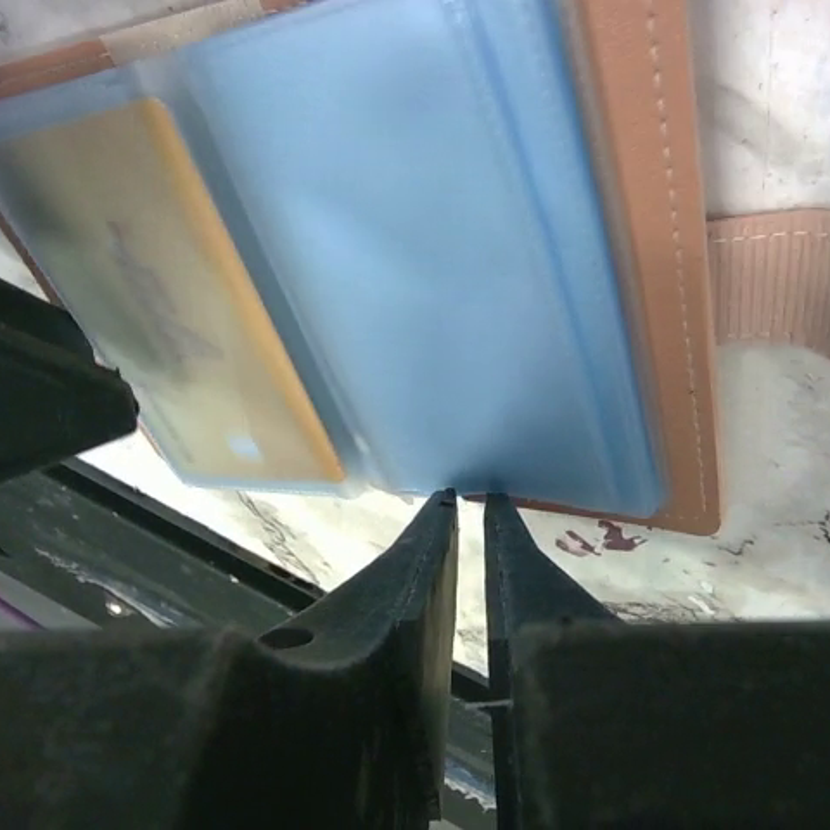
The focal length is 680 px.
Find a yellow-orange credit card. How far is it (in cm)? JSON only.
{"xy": [106, 199], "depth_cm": 12.9}
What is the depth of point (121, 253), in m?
0.136
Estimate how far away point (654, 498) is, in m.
0.127
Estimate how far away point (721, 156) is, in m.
0.093
